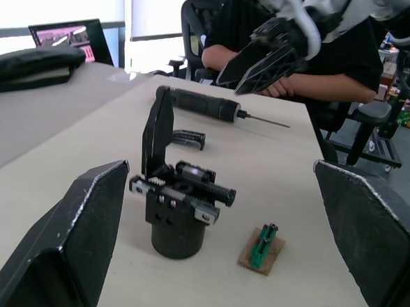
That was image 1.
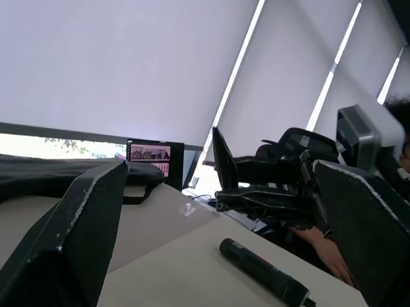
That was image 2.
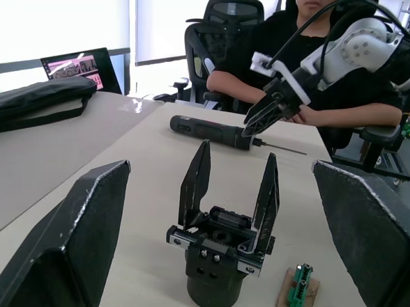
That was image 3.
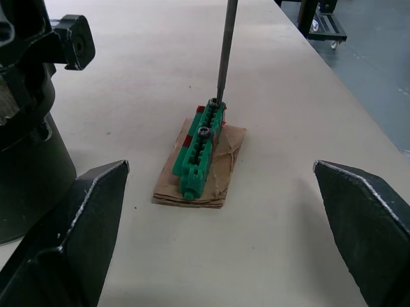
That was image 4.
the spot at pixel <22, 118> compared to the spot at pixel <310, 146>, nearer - The spot at pixel <22, 118>
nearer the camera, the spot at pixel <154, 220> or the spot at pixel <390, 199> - The spot at pixel <390, 199>
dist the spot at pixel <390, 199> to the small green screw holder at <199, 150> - 65 mm
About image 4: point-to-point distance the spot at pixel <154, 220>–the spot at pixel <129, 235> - 10 mm
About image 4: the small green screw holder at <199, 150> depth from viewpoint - 111 mm
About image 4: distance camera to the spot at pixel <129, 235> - 96 mm
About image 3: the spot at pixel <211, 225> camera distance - 237 mm
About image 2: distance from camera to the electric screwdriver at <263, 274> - 473 mm
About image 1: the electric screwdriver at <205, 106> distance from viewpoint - 517 mm
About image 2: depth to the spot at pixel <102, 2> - 796 mm
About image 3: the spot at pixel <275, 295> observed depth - 249 mm
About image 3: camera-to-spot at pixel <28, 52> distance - 876 mm
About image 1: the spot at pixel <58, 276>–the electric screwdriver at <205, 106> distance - 473 mm
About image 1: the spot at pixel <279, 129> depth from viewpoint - 510 mm
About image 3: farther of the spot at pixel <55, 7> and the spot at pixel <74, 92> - The spot at pixel <55, 7>
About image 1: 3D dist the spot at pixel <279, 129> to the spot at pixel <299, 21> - 226 mm
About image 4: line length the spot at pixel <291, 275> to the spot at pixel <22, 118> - 90 mm
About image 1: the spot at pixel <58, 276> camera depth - 60 mm
